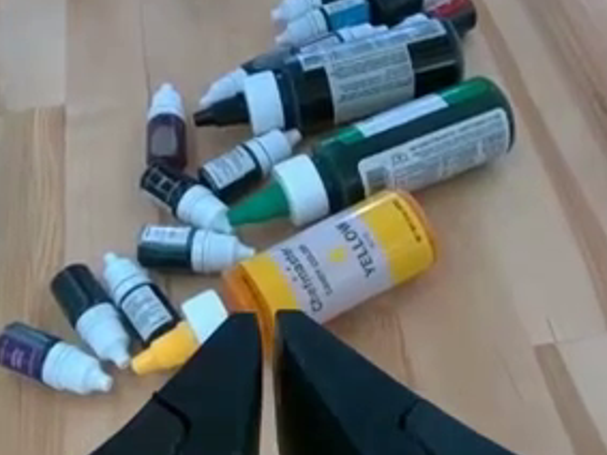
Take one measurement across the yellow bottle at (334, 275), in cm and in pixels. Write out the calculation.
True size ≈ 3.2 cm
Edges: (310, 229), (351, 307)
Size in pixels = √((351 - 310)² + (307 - 229)²) = 88 px
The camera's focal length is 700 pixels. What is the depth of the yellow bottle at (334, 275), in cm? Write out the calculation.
Depth = focal length × true size / size in pixels = 700 × 3.2 / 88 = 25.5 cm
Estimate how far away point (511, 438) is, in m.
0.238
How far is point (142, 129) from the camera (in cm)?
34.5
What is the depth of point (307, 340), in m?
0.092
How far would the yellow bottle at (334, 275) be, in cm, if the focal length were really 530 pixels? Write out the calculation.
Depth = focal length × true size / size in pixels = 530 × 3.2 / 88 = 19.3 cm
